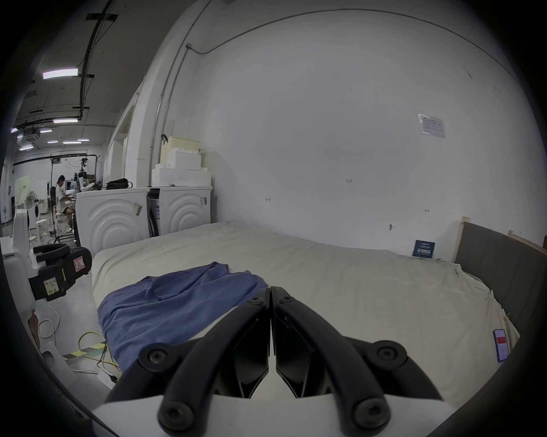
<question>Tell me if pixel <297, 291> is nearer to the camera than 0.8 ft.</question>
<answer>Nope</answer>
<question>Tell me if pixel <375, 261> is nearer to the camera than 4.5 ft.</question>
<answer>Yep</answer>
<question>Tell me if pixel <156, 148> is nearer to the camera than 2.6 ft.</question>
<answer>Nope</answer>
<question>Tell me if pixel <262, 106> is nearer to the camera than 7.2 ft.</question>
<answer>Yep</answer>
